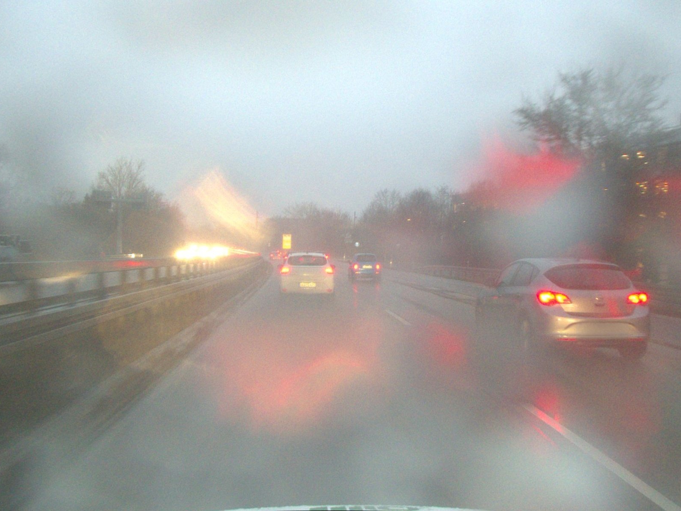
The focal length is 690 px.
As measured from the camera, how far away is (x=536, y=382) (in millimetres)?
9003

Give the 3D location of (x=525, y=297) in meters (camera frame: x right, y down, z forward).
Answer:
(2.51, 0.54, 9.39)

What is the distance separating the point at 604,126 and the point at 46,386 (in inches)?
1060

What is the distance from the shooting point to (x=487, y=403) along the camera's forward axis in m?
7.08

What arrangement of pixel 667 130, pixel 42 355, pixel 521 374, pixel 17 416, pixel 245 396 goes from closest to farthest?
pixel 17 416 < pixel 245 396 < pixel 42 355 < pixel 521 374 < pixel 667 130

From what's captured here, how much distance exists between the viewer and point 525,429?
6.19m

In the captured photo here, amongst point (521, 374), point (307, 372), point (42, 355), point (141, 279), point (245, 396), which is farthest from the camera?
point (307, 372)

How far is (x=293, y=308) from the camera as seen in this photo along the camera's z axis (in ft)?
66.1

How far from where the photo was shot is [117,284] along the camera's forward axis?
1191 centimetres

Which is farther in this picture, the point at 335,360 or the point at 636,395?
the point at 335,360

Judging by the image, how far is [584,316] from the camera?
9157 mm

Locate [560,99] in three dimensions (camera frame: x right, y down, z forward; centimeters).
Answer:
(911, -618, 2859)

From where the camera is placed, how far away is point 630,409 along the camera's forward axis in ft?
29.2

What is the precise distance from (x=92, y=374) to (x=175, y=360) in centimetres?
145

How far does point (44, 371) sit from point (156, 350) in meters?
2.24

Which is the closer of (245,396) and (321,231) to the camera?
(245,396)

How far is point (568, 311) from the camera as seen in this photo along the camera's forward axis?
9190 mm

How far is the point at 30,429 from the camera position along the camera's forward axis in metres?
5.74

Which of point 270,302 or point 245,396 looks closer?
point 245,396

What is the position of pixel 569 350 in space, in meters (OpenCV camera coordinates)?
(3.01, 1.19, 9.10)

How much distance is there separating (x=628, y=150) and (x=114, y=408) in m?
28.6

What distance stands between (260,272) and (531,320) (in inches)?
455

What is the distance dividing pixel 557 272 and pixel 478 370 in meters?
1.67
